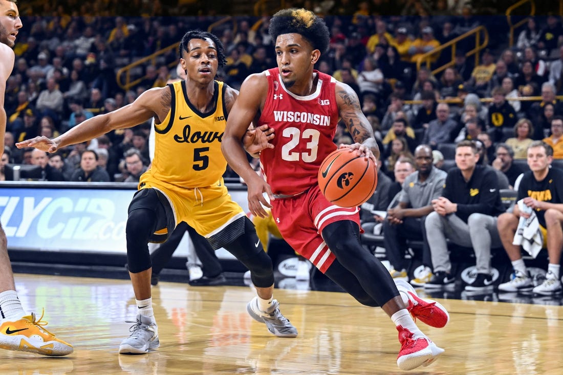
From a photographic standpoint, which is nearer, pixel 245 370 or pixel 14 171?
pixel 245 370

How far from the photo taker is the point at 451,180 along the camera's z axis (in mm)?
8828

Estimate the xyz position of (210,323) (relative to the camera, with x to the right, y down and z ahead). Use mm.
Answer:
(-538, 1029, 6008)

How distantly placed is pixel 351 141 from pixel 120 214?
319 centimetres

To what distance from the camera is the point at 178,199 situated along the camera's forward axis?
204 inches

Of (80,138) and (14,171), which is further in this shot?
(14,171)

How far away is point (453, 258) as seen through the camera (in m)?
8.95

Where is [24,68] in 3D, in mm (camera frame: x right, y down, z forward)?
(-6106, -2819, 18797)

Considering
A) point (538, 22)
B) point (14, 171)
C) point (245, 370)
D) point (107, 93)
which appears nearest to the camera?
point (245, 370)

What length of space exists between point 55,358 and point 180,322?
5.27ft

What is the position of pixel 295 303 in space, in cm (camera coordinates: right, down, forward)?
(13, 106, 724)

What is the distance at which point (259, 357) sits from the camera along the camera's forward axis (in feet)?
15.1

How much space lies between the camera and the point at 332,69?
15.4 m

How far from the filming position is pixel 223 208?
5.32 metres

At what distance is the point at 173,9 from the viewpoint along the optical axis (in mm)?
19656

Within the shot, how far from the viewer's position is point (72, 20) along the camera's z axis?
19797 mm

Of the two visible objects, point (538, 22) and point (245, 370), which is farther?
point (538, 22)

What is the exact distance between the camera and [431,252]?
8.61m

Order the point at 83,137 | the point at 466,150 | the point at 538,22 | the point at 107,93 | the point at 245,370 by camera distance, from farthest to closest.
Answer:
the point at 107,93 → the point at 538,22 → the point at 466,150 → the point at 83,137 → the point at 245,370

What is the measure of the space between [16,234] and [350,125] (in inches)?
282

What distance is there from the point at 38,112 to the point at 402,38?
25.9 ft

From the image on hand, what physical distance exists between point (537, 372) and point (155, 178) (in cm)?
263

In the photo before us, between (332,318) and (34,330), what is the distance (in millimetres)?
2537
